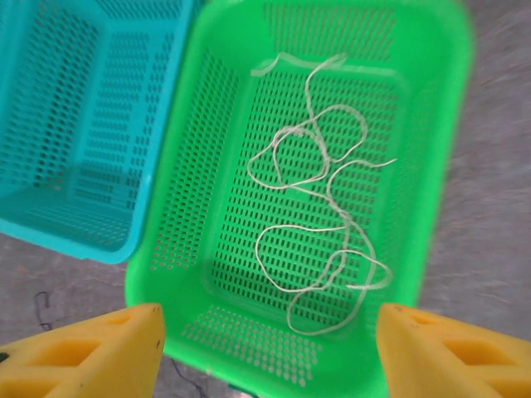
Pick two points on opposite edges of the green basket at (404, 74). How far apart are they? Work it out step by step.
Physical size: about 25.4 cm
Opposite edges: (162, 153), (435, 216)
Size in pixels = sqrt((435 - 162)^2 + (216 - 153)^2) = 280 px
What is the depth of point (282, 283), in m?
0.369
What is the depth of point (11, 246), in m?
0.513
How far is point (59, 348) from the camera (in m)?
0.071
